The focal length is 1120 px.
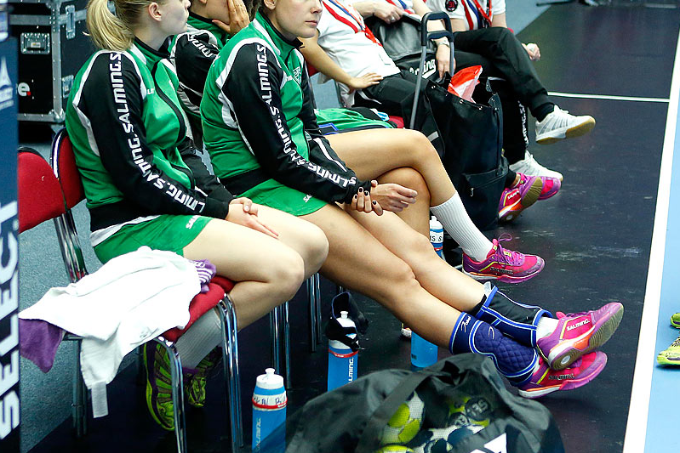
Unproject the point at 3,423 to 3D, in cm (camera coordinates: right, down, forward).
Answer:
(-58, 34, 199)

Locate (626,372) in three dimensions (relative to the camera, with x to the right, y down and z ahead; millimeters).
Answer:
(932, 475, 3631)

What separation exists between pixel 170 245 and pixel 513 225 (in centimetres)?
243

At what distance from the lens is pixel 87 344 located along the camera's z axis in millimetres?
2673

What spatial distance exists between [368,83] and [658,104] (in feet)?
12.4

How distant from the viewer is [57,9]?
20.1 ft

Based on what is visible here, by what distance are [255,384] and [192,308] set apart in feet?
1.88

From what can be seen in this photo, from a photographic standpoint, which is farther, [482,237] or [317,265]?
[482,237]

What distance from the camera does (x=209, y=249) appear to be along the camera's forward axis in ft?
10.0

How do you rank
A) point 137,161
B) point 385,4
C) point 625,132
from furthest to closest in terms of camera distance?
point 625,132 > point 385,4 > point 137,161

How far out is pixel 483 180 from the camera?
472 cm

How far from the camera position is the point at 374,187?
3531 mm

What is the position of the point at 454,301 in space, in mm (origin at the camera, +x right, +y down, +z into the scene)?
(360, 234, 3507)

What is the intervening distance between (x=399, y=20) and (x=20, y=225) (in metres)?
2.75

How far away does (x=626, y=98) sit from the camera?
26.2 ft

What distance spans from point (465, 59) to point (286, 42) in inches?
69.0

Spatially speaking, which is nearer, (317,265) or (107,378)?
(107,378)

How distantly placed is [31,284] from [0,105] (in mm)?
2515

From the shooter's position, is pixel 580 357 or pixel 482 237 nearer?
pixel 580 357

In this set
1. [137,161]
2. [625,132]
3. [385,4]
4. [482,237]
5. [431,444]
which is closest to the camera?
[431,444]

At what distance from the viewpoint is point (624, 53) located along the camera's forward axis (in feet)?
32.8

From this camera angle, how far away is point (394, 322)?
407cm

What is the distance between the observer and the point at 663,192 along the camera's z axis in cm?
569
